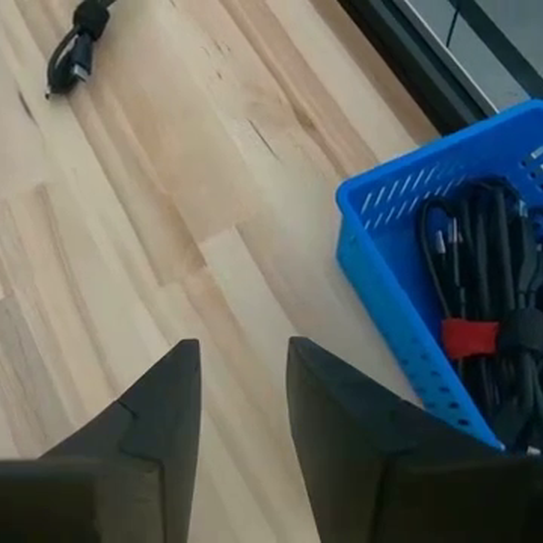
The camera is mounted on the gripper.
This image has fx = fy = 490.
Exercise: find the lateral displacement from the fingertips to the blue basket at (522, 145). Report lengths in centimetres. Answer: 14.0 centimetres to the right
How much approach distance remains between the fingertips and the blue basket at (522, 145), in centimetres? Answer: 13.9 centimetres
